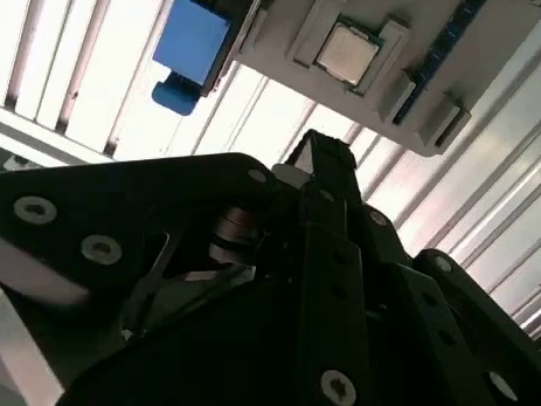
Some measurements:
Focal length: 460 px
> Can you tell how far the point at x=92, y=122 is from the camera?
(a) 36 cm (b) 25 cm (c) 53 cm (d) 17 cm
(a)
> Tell me how far into the scene the point at x=499, y=239 sits, measured from the camera.
(a) 40 cm (b) 275 cm (c) 76 cm (d) 144 cm
(a)
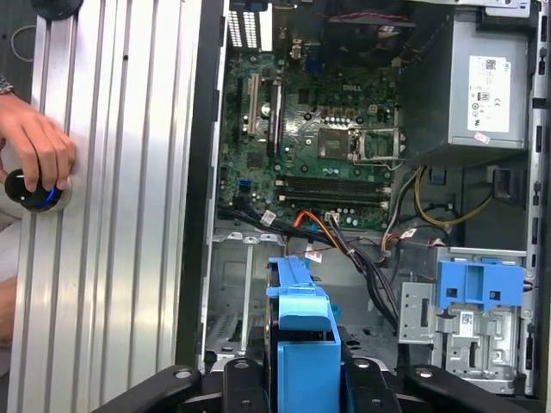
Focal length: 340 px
> Can you tell how far the point at x=519, y=165 is from the camera?
(a) 12 cm (b) 18 cm (c) 35 cm (d) 25 cm
(c)
> Tell me how far into the scene the black knob at x=27, y=194 sits, measured from the camera.
(a) 69 cm (b) 45 cm (c) 106 cm
(b)
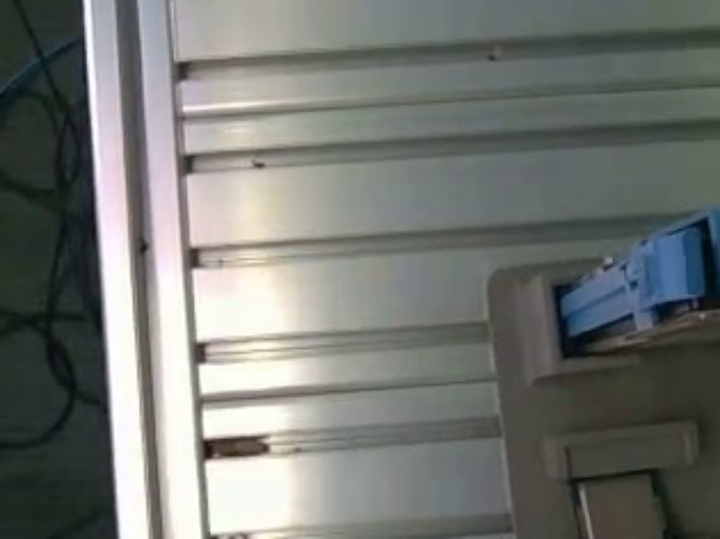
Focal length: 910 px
> Can you tell how far the point at x=35, y=14 is from the camera?
(a) 194 cm (b) 87 cm (c) 130 cm (d) 58 cm
(c)
> Tell me how far into the scene the small square silver chip at x=618, y=515 sits, measured from the camera.
(a) 63 cm (b) 35 cm
(b)
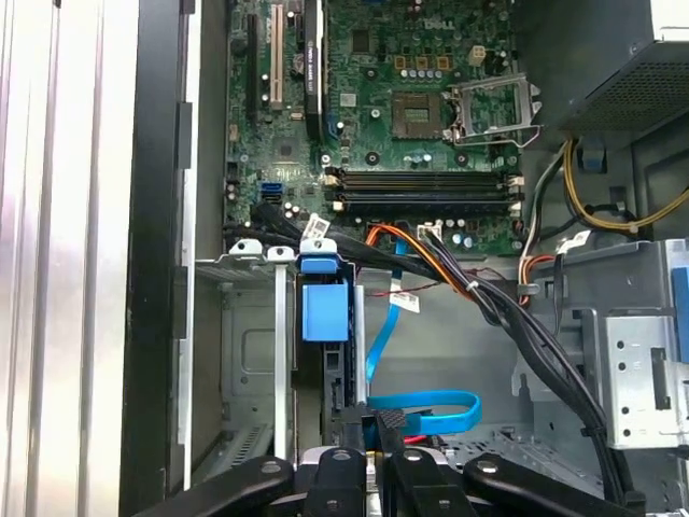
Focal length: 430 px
> Can you tell how far the disk at x=342, y=377 is from the camera?
(a) 32 cm (b) 20 cm
(b)
> Tell me how far into the scene the point at x=511, y=452 sits, measured from the camera.
(a) 31 cm (b) 16 cm
(a)
